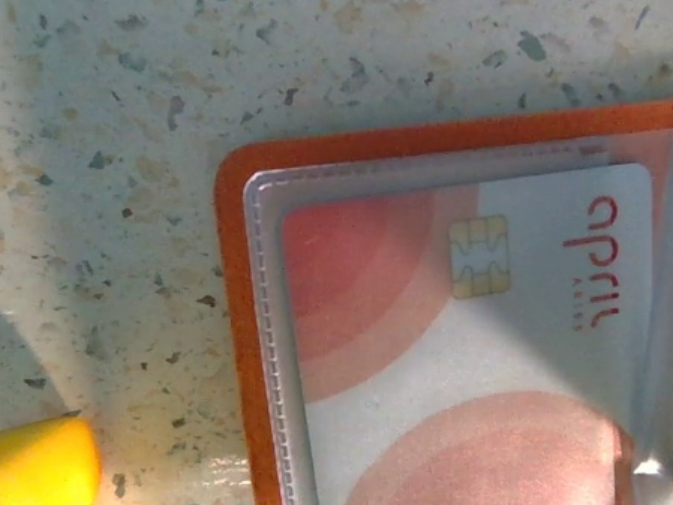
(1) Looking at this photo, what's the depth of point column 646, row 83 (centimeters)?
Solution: 8.6
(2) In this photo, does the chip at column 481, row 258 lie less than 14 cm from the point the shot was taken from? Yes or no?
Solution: yes
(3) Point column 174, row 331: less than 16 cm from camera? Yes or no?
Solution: yes
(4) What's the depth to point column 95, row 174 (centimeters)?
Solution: 9.0
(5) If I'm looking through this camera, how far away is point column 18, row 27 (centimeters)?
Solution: 8.6
